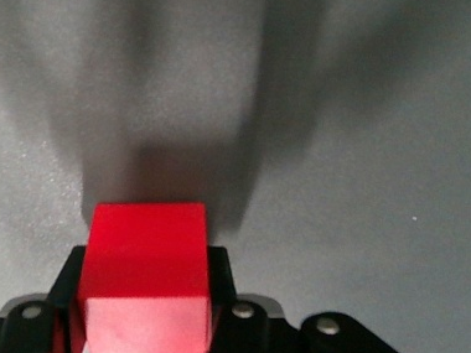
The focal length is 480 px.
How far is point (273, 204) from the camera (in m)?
0.161
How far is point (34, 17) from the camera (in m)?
0.123
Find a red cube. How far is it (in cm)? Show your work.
Pixel: (146, 284)
Opposite edges: (78, 285), (208, 285)
Size in the image = 208 - 78 = 130 px
True size ≈ 3.5 cm
Depth = focal length * true size / size in the image = 480 * 3.5 / 130 = 12.9 cm
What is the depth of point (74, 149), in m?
0.147
